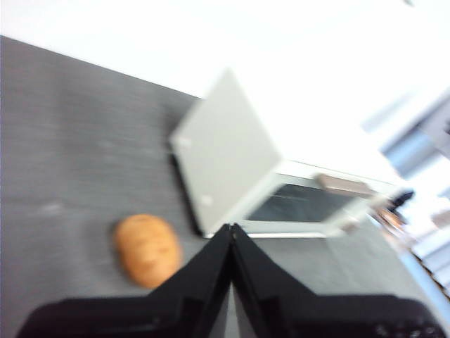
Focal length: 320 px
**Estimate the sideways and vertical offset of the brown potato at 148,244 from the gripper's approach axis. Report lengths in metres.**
left by 0.094 / down by 0.136

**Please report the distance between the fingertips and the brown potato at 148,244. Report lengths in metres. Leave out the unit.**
0.264

